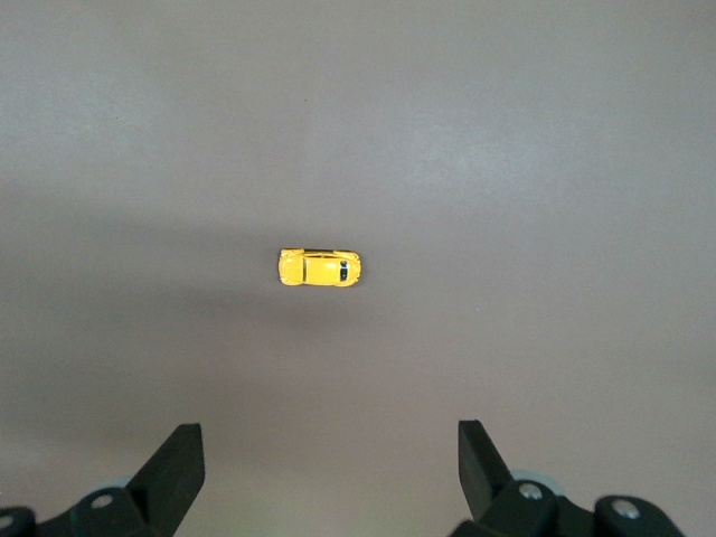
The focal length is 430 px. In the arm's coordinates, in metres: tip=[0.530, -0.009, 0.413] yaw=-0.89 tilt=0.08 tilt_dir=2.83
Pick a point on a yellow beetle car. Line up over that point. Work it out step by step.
Yellow beetle car: at (302, 267)
Going straight down, the gripper lands at: (371, 264)
Error right in the image: about -0.083 m
Error up in the image: about 0.003 m
Image right, in the arm's axes = (cos(yaw), sin(yaw)) = (cos(-0.89), sin(-0.89)) = (0.629, -0.777)
Image up, in the arm's axes = (-sin(yaw), cos(yaw)) = (0.777, 0.629)
Move = error right * image right + error up * image up = -0.083 * (0.629, -0.777) + 0.003 * (0.777, 0.629) = (-0.050, 0.066) m
New position = tip + move = (0.530, -0.009) + (-0.050, 0.066) = (0.480, 0.057) m
Length of the move = sqrt((-0.050)^2 + 0.066^2) = 0.083 m
Lined up already (within 0.02 m)? 0.083 >= 0.02, so no
